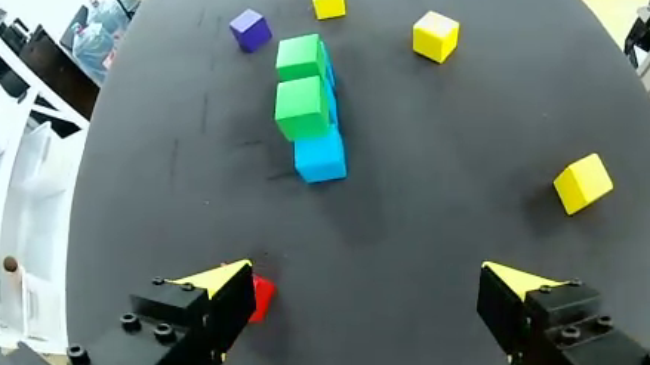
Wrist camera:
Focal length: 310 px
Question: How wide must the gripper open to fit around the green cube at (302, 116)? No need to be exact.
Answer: 33 mm

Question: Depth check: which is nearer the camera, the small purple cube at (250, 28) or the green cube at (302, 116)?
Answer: the green cube

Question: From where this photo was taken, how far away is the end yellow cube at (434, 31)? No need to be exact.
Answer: 245 mm

